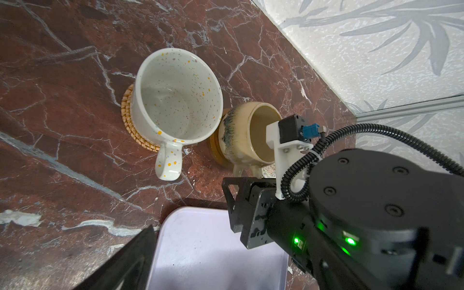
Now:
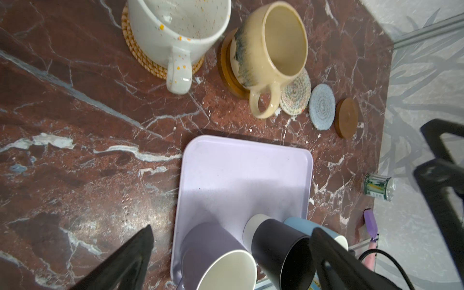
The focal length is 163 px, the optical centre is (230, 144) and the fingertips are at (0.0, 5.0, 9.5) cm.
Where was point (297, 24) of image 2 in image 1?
[277, 118]
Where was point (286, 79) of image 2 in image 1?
[265, 163]
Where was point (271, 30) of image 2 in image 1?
[255, 123]
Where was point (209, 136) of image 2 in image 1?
[191, 207]
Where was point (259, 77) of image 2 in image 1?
[242, 159]
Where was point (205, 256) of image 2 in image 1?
out of view
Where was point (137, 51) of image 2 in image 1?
[132, 127]
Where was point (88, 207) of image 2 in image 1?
out of view
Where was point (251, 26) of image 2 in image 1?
[239, 119]
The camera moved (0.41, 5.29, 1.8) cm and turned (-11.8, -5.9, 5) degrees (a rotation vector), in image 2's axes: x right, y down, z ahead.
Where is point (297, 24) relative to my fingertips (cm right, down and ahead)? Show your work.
Match in image 1: (277, 118)
Lens distortion: small, but non-square pixels can throw off triangulation
Depth ~ 22.2 cm
Right of the camera ~ 9.1 cm
Down from the camera ~ -15.3 cm
Offset = (right, down, depth) - fingertips = (9.1, -15.3, 22.2) - (0.0, 5.0, 9.5) = (9.1, -20.3, 12.7) cm
Between the fingers? no
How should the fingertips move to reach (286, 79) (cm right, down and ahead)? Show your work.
Match in image 1: (265, 163)
Lens distortion: small, but non-square pixels can throw off triangulation
Depth ~ 21.5 cm
Right of the camera ~ 7.4 cm
Down from the camera ~ -8.0 cm
Offset = (right, down, depth) - fingertips = (7.4, -8.0, 21.5) - (0.0, 5.0, 9.5) = (7.4, -13.0, 12.0) cm
Between the fingers? no
